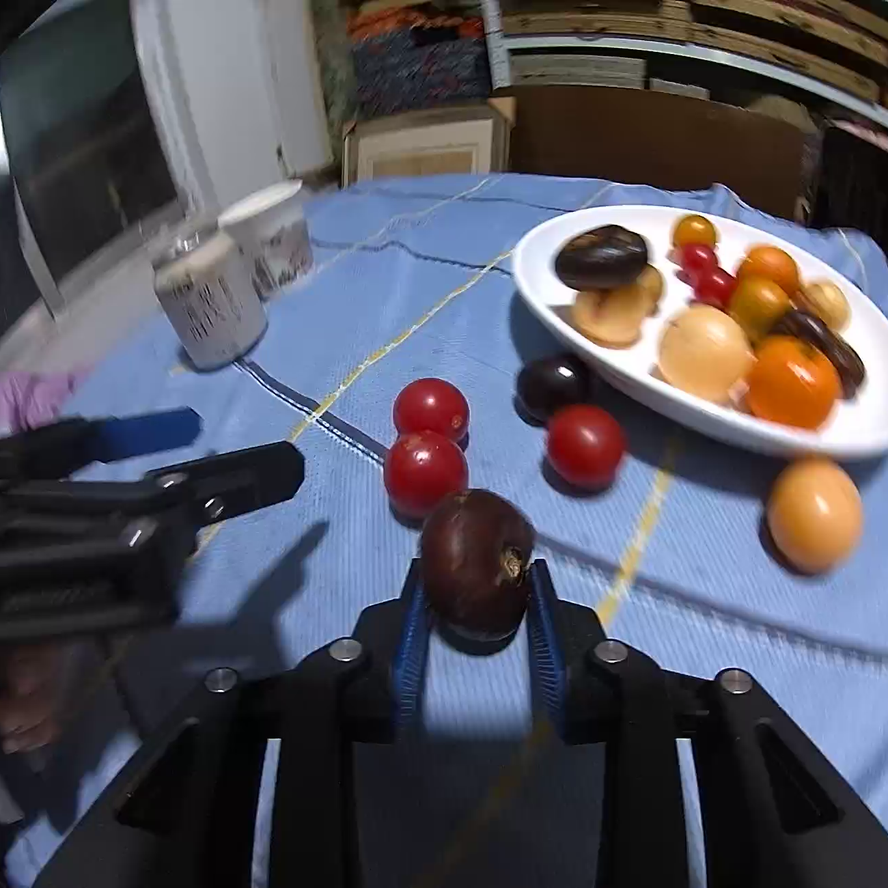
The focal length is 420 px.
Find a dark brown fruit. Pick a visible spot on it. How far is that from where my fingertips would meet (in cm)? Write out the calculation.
Where the fingertips would meet: at (483, 581), depth ≈ 12.9 cm
Dark brown fruit: at (478, 571), depth ≈ 10.2 cm
Ahead = object depth - fingertip depth = 10.2 - 12.9 = -2.7 cm
Right of the fingertips ≈ -0.2 cm
Down from the fingertips ≈ -1.0 cm
Straight-line distance = sqrt(ahead^2 + right^2 + down^2) = sqrt((-2.7)^2 + (-0.2)^2 + (-1.0)^2) = 2.9 cm
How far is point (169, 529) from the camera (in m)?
0.07
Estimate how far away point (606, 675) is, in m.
0.07
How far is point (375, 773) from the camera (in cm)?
10.0
